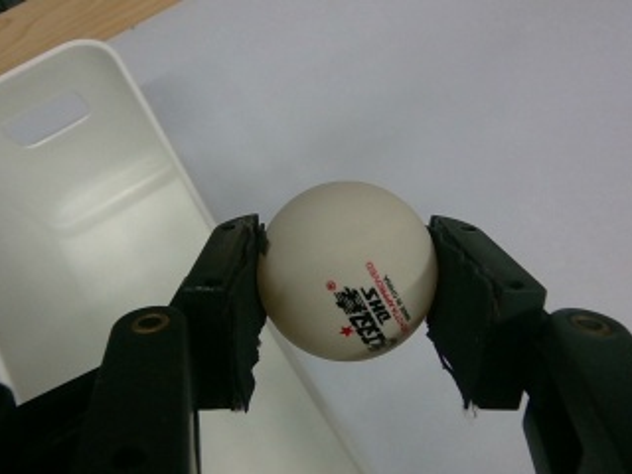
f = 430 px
Prompt: distance camera the long white plastic bin at pixel <34, 228>
I need it in cm. Format: JSON
Response: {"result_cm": 23.8}

Prompt: How far back from the lens is pixel <18, 133>? I need it in cm. Format: JSON
Response: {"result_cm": 27.6}

Prompt: Need depth of pixel <514, 38> from the camera. I need it in cm. Format: JSON
Response: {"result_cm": 29.1}

Prompt: Work out how far pixel <153, 58> is from the camera's viewpoint. I need it in cm. Format: JSON
Response: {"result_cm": 29.2}

Prompt: Give me the direct distance from pixel <153, 58> to the long white plastic bin at pixel <34, 228>. I need it in cm. Format: JSON
Response: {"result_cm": 14.0}

Prompt: Range to pixel <540, 135>? I need it in cm. Format: JSON
Response: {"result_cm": 27.1}

Prompt: How much distance separates the camera from pixel <336, 158>? I need it in cm. Format: JSON
Response: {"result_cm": 26.9}

